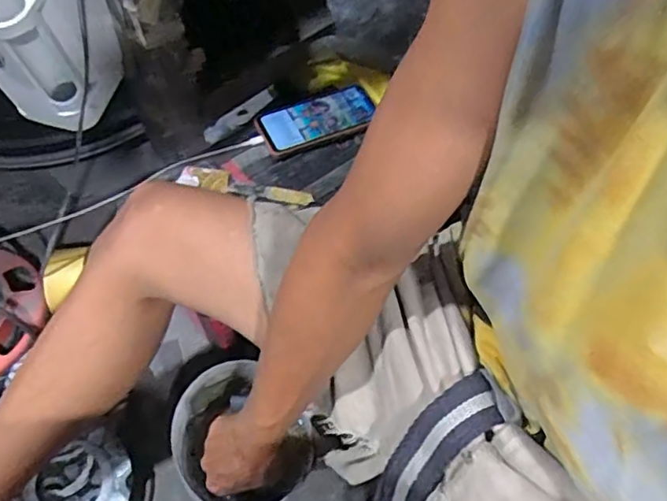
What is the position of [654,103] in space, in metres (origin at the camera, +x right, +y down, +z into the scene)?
(0.117, -0.053, 0.206)

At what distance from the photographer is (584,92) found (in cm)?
23.9

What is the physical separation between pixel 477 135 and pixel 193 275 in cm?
32.1

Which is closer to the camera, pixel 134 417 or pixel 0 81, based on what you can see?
pixel 0 81

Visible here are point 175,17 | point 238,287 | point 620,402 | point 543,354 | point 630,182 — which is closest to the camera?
point 630,182

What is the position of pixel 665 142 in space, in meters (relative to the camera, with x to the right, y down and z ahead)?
(0.124, -0.040, 0.212)

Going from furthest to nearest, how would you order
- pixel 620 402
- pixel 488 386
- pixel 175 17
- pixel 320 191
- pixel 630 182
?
pixel 320 191, pixel 175 17, pixel 488 386, pixel 620 402, pixel 630 182

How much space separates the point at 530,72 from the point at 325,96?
0.544 m

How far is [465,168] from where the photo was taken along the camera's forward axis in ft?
1.005

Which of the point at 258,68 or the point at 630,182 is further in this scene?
the point at 258,68

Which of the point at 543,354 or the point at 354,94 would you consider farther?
the point at 354,94

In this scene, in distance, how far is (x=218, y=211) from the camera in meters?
0.535

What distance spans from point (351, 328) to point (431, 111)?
0.651ft

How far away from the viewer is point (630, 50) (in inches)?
8.37

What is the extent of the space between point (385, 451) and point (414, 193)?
224 millimetres

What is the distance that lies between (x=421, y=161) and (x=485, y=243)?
0.068 m

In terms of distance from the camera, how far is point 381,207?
1.129 ft

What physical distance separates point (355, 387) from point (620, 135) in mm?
319

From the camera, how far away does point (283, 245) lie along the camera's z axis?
1.714 feet

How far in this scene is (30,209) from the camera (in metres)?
0.866

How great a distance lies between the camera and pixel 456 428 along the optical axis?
37.9 centimetres

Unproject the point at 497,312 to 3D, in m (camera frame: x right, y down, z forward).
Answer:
(0.109, 0.041, 0.377)

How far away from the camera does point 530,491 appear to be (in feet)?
1.127
